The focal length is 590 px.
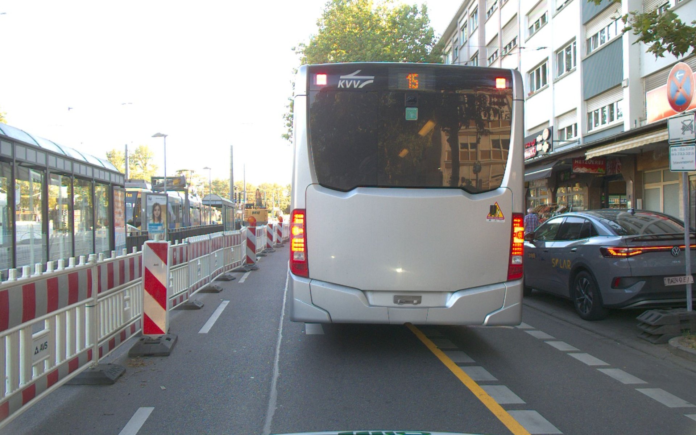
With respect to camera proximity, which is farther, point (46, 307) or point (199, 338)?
point (199, 338)

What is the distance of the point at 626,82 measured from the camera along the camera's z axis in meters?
19.2

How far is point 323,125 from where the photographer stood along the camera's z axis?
6088mm

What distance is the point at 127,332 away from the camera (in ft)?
20.9

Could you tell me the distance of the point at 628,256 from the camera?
26.7 ft

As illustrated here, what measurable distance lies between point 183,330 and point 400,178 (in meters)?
3.70

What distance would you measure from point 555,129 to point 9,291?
25.5m

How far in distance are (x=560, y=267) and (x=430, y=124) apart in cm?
493

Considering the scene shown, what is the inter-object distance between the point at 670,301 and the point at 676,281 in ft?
1.01

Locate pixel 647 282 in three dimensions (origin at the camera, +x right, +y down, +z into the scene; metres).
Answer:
(4.06, 0.90, 8.09)

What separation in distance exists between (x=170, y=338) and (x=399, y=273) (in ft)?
9.05

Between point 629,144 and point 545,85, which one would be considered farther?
point 545,85

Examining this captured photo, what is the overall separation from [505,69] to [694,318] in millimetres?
3904

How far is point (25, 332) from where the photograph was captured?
4.06 metres

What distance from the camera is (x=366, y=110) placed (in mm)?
6047

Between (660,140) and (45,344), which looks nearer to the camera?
(45,344)

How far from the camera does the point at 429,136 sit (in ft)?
19.9

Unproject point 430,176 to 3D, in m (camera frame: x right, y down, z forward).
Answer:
(0.80, -0.37, 6.11)

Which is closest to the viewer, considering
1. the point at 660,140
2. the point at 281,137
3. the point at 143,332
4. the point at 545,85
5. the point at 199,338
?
the point at 143,332

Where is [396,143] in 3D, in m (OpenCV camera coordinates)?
(0.44, -0.70, 6.06)

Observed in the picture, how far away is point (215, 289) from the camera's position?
11.7m

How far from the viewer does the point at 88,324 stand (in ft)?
17.2

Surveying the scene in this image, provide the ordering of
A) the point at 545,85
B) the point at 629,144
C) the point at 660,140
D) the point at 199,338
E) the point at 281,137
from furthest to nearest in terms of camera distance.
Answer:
the point at 281,137
the point at 545,85
the point at 629,144
the point at 660,140
the point at 199,338
